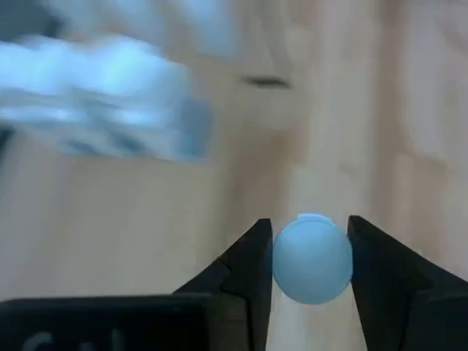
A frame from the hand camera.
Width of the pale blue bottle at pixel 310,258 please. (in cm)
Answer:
Approximately 2.4 centimetres.
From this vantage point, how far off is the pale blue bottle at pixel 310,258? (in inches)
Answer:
The camera is 3.7 inches from the pale blue bottle at pixel 310,258.
